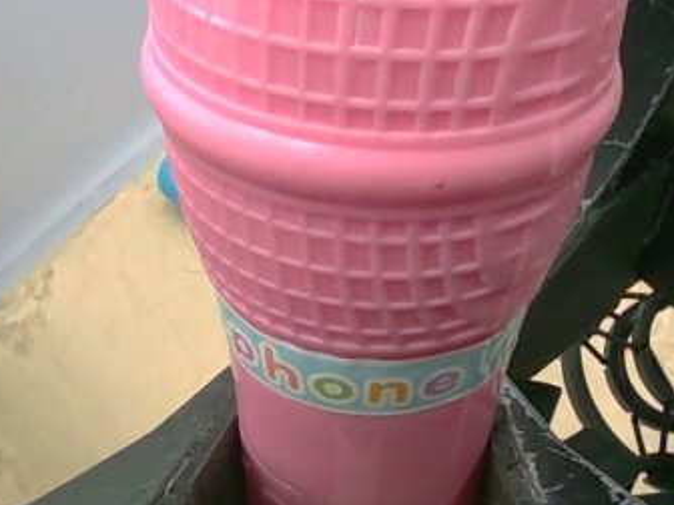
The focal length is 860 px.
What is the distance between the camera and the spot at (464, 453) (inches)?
I'd say 4.2 inches.
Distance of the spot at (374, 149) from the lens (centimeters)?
Roughly 7.2 centimeters from the viewpoint.
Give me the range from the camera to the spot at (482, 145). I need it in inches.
The spot at (482, 145) sits about 2.8 inches away.
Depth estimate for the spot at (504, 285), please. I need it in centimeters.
About 8.4 centimeters.
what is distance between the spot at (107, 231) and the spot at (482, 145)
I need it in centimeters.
It's about 63.7 centimeters.
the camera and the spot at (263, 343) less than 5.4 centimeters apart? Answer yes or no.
no
